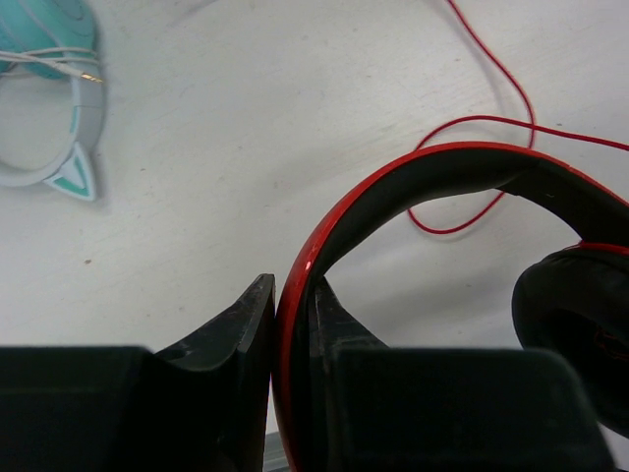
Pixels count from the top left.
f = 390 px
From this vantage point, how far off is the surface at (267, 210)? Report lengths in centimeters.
32.9cm.
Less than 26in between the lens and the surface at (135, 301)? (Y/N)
Y.
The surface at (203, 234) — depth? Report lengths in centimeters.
34.1cm.
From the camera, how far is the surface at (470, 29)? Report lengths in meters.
0.288m.
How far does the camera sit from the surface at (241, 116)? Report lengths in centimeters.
32.7cm.
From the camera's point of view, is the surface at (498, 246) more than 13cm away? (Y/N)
Y.
